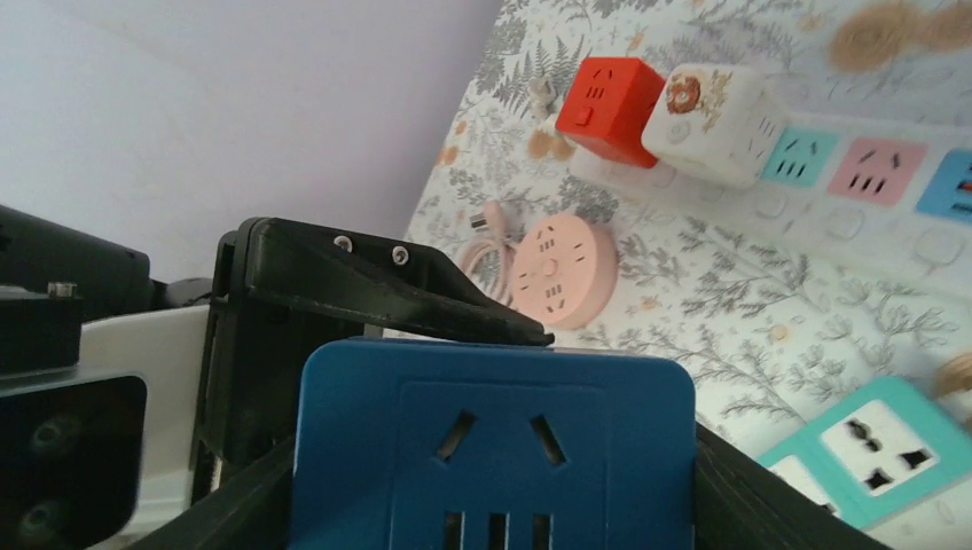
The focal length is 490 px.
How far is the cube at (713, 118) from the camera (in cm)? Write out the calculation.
Real size ≈ 7.4 cm
Opposite edges: (663, 95), (774, 147)
Apparent size = √((774 − 663)² + (147 − 95)²) = 123 px
Distance = focal length × real size / apparent size = 490 × 7.4 / 123 = 29.5 cm
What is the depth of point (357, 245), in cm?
15.5
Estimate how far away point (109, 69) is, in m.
0.521
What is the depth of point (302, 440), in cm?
7.0
